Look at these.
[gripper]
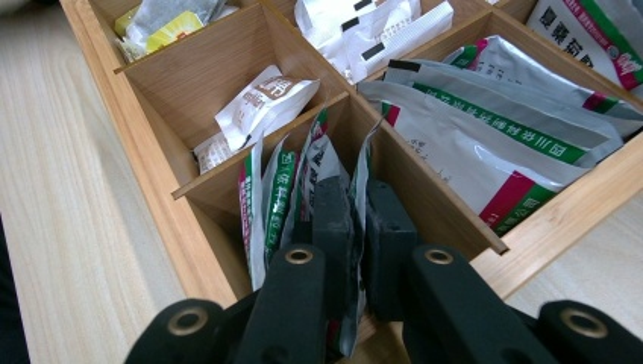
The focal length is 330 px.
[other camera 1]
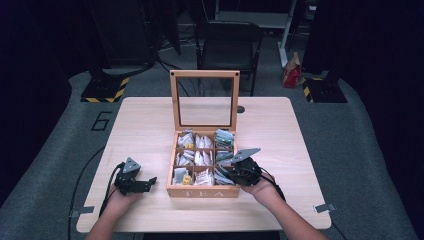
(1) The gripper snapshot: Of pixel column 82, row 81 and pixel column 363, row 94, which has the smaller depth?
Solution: pixel column 363, row 94
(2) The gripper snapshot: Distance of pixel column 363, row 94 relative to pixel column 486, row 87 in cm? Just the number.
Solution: 4.0
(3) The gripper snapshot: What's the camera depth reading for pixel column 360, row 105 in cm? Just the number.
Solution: 11.5
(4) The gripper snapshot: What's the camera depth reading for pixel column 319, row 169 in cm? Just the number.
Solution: 12.4
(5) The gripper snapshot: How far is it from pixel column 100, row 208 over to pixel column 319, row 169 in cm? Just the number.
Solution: 14.5
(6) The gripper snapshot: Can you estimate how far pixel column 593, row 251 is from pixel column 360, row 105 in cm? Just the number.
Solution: 13.5
